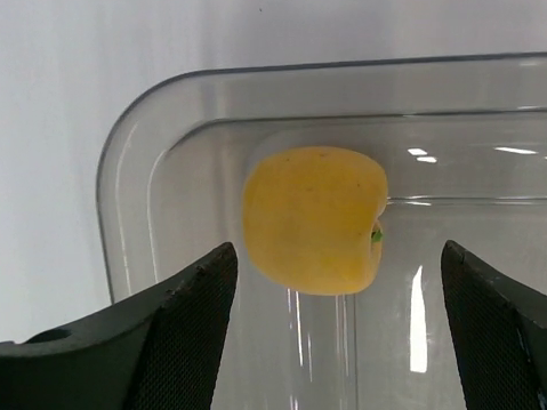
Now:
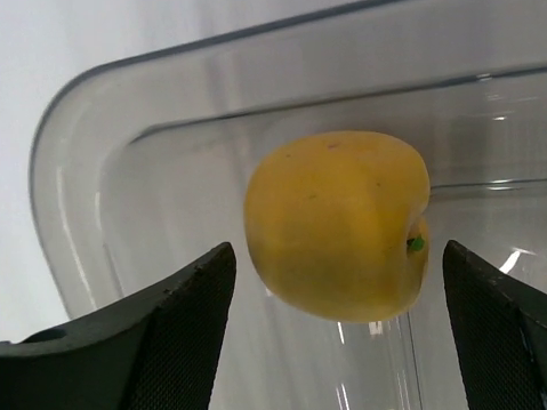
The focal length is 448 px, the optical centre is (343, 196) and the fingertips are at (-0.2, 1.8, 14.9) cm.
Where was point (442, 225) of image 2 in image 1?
[387, 227]
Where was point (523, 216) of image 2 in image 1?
[447, 224]
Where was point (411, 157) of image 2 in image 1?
[378, 169]
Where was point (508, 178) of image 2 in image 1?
[439, 195]
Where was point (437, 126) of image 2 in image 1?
[391, 150]
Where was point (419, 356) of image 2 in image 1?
[357, 331]
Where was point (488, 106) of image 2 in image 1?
[428, 139]
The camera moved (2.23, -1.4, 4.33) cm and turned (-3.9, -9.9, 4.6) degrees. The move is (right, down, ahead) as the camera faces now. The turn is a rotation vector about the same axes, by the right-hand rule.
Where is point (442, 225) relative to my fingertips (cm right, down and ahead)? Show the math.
Same point in image 1: (387, 227)
Lens distortion: small
Corrected for the turn = (387, 227) rotated by (3.9, 9.9, -4.6) degrees = (468, 190)
Shift in y = 190 - 225 = -35 px
Pixels from centre = 190 - 196 = -6 px
Depth = (focal length · move down - pixels from centre · move ahead) / shift = (448 · (-1.4) - (-6) · 4.33) / (-35) = (-627.2 - (-25.98)) / (-35) = -601.22 / (-35) = 17.2 cm
Right of the camera = (x - centre x) · depth / focal length = (442 - 343) · 17.2 / 448 = 3.8 cm
Down from the camera = (y - centre y) · depth / focal length = (225 - 196) · 17.2 / 448 = 1.1 cm
Offset = (right, down, depth) - fingertips = (3.8, 1.1, 17.2) - (-0.2, 1.8, 14.9) = (4.0, -0.7, 2.3) cm
Between the fingers? no
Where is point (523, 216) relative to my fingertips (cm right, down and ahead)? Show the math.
Same point in image 1: (447, 224)
Lens distortion: small
Corrected for the turn = (447, 224) rotated by (3.9, 9.9, -4.6) degrees = (533, 182)
Shift in y = 182 - 216 = -34 px
Pixels from centre = 182 - 196 = -14 px
Depth = (focal length · move down - pixels from centre · move ahead) / shift = (448 · (-1.4) - (-14) · 4.33) / (-34) = (-627.2 - (-60.62)) / (-34) = -566.58 / (-34) = 16.7 cm
Right of the camera = (x - centre x) · depth / focal length = (523 - 343) · 16.7 / 448 = 6.7 cm
Down from the camera = (y - centre y) · depth / focal length = (216 - 196) · 16.7 / 448 = 0.7 cm
Offset = (right, down, depth) - fingertips = (6.7, 0.7, 16.7) - (-0.2, 1.8, 14.9) = (6.9, -1.1, 1.8) cm
Between the fingers? no
